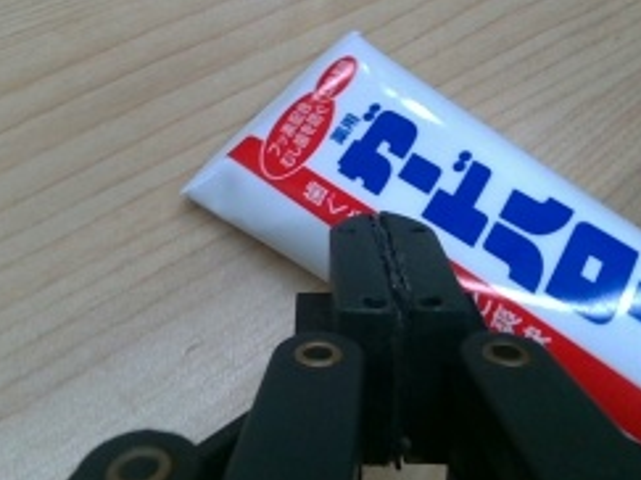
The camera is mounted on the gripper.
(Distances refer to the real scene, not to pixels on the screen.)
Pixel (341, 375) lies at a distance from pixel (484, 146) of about 72mm.
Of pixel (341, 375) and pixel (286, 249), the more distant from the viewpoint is pixel (286, 249).
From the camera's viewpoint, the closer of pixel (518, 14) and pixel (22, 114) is pixel (22, 114).
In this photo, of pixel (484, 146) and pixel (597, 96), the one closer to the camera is pixel (484, 146).
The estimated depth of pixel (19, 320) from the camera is 120mm.
